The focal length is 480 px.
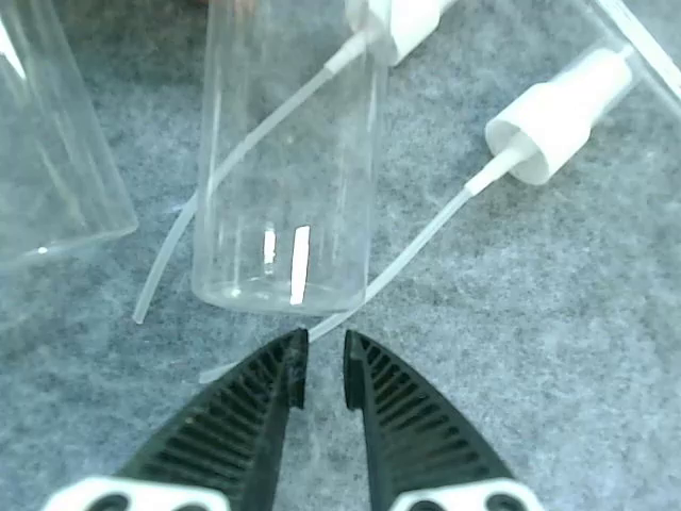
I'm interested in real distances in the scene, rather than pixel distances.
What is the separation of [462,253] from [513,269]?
1.5 cm

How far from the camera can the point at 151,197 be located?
0.138 meters

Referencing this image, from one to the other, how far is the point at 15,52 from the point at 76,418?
4.28 inches

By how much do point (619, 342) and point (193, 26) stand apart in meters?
0.156

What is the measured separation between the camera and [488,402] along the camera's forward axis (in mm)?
134

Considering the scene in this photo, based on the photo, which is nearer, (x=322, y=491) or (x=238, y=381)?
(x=238, y=381)

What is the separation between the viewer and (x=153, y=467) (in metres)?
0.081

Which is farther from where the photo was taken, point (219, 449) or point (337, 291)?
point (337, 291)

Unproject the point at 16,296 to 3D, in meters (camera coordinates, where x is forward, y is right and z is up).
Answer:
(0.133, -0.093, -0.011)

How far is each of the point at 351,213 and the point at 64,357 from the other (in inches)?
3.45

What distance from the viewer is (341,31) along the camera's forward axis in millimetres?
140

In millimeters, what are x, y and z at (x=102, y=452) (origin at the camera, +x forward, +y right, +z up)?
(128, -67, -52)

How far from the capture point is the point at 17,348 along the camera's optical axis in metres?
0.131

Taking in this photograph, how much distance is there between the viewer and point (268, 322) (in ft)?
0.435

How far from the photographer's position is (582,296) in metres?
0.138

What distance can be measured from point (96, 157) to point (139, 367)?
0.202ft

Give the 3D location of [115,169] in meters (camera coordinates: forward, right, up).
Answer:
(0.139, -0.068, 0.025)

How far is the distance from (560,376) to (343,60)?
109mm

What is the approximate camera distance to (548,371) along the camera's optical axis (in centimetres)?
13.5

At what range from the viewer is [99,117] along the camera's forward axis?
141 mm

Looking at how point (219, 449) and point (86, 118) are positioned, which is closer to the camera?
point (219, 449)
